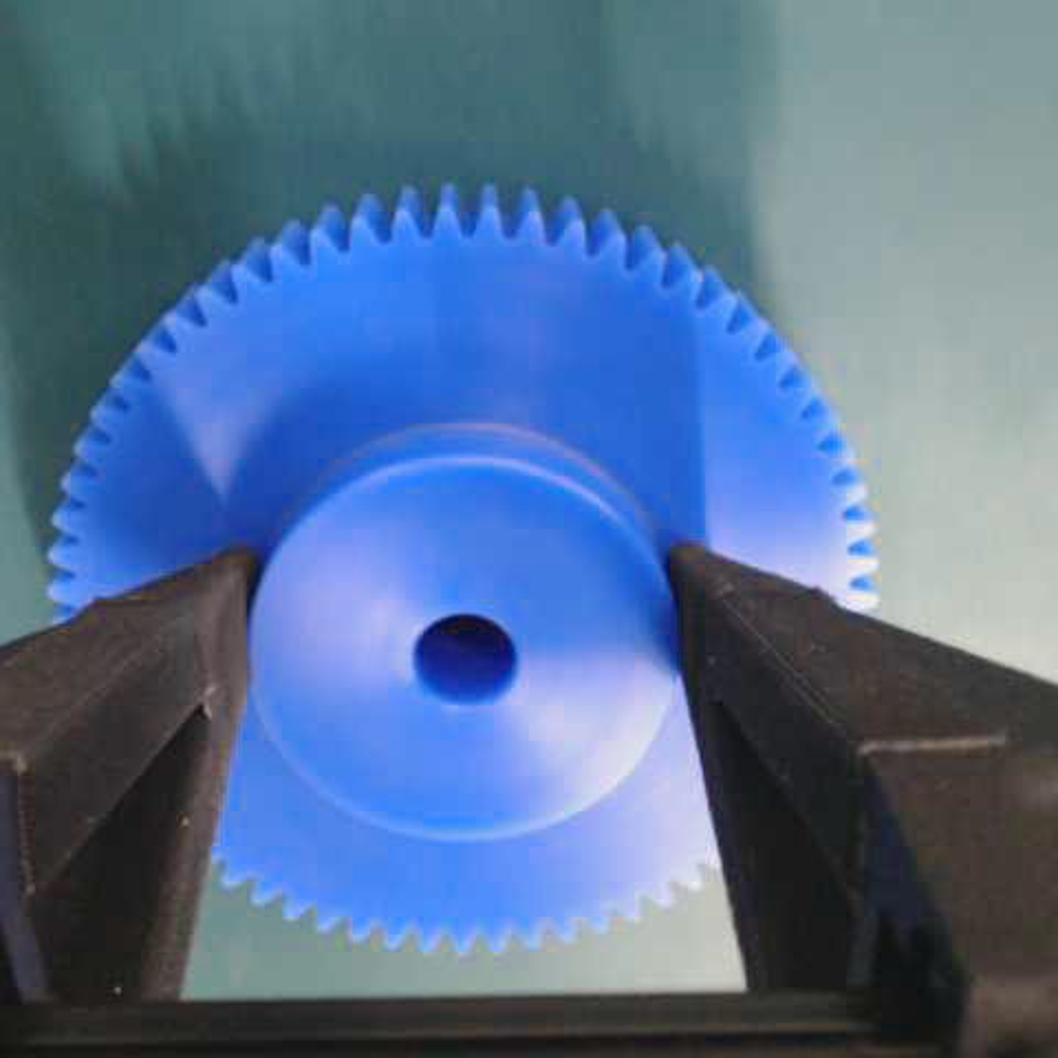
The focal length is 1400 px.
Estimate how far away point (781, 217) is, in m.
0.18
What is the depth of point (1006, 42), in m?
0.17
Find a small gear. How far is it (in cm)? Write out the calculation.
Position in the image: (463, 417)
Endpoints: (274, 243), (677, 883)
Apparent size = √((677 − 274)² + (883 − 243)²) = 756 px
Real size ≈ 9.4 cm
Distance = focal length × real size / apparent size = 1400 × 9.4 / 756 = 17.4 cm
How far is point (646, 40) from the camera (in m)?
0.17
